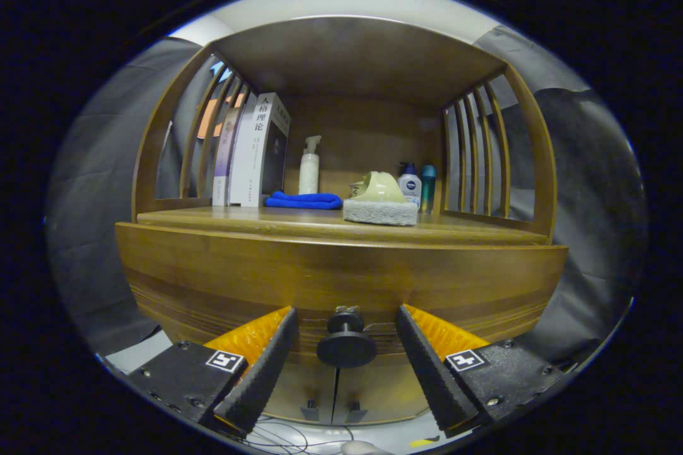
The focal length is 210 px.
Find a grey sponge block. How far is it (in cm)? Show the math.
Position in the image: (372, 212)
Edge pixels: (342, 210), (417, 214)
Size in pixels = sqrt((417 - 342)**2 + (214 - 210)**2) = 75 px
Real size ~ 6.7 cm
Depth = focal length * real size / size in pixels = 210 * 6.7 / 75 = 18.8 cm
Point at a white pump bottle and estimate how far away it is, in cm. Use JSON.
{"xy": [308, 171], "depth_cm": 44.4}
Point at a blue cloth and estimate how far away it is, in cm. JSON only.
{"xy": [325, 201], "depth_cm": 37.0}
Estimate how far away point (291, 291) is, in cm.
15.4
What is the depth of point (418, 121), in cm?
47.1
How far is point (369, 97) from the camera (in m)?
0.446
